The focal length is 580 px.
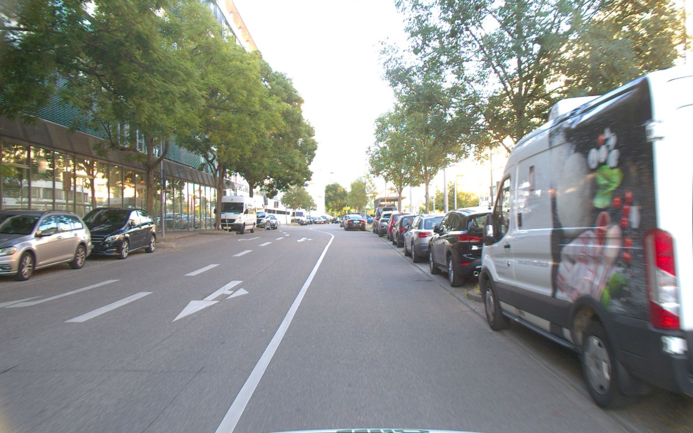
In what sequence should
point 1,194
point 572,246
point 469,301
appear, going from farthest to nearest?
1. point 1,194
2. point 469,301
3. point 572,246

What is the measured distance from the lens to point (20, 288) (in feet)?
39.1

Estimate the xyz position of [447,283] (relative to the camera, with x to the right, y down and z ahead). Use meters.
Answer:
(2.12, 1.49, 12.99)

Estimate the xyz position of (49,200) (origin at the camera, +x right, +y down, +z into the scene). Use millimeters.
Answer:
(-12138, -499, 23398)

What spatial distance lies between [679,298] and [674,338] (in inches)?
10.5

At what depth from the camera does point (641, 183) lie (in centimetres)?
400

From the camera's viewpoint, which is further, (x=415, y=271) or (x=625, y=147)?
(x=415, y=271)

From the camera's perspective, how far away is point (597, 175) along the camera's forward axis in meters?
4.62

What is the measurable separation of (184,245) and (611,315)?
23.8m

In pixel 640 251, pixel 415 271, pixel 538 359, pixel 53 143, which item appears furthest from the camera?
pixel 53 143

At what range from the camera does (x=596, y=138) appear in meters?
4.66

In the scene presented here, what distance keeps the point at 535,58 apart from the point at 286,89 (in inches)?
1147

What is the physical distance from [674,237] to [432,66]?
6726 millimetres

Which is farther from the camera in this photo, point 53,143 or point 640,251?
point 53,143

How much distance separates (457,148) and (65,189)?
23518 millimetres

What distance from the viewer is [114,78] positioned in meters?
14.8

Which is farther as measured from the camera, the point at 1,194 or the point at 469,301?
the point at 1,194

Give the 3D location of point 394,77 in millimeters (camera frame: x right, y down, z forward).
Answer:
(858, -2608, 11780)

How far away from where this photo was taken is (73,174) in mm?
29352

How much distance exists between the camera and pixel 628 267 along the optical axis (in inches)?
166

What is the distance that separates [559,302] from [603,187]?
1.36 meters

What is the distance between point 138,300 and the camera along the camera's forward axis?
10340mm

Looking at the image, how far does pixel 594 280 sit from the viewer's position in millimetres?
4730
